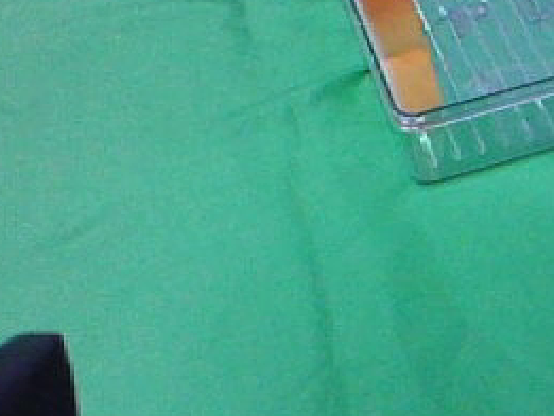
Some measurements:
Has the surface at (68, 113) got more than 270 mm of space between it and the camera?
Yep
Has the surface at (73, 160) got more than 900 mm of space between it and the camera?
Nope
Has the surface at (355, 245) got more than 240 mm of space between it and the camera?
Yep
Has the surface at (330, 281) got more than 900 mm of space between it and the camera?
Nope
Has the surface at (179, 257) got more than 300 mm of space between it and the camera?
Yep
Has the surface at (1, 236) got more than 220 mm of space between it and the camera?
Yep
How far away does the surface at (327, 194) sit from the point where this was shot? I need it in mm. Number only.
452
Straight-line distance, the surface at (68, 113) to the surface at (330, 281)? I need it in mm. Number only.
162
